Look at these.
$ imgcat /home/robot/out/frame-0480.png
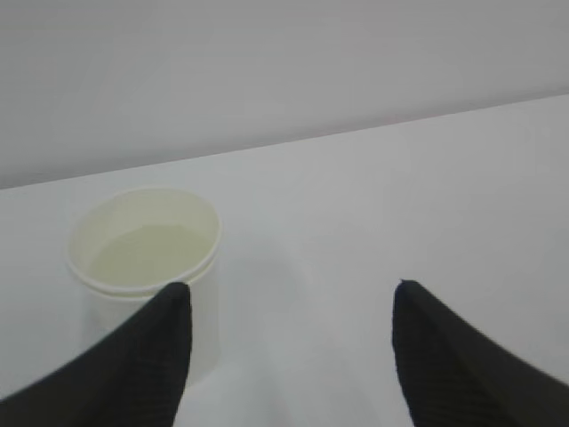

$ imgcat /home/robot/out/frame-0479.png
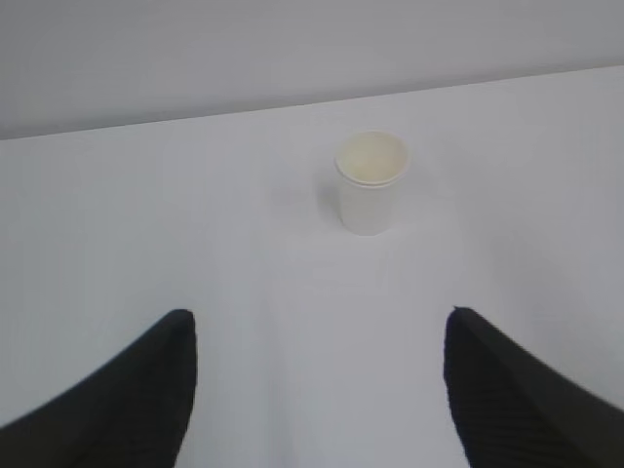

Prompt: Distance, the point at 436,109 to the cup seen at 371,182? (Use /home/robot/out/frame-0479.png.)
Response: Approximately 25.6 cm.

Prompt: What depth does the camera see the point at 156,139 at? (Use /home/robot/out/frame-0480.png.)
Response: Approximately 42.9 cm.

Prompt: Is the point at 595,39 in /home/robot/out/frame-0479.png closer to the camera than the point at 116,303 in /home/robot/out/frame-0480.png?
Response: No.

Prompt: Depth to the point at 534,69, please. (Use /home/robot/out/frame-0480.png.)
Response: Approximately 53.0 cm.

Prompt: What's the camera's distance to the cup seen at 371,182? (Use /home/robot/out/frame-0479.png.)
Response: Approximately 42.1 cm.

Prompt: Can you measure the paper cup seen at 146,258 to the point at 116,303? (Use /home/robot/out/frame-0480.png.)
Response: Approximately 4.1 cm.

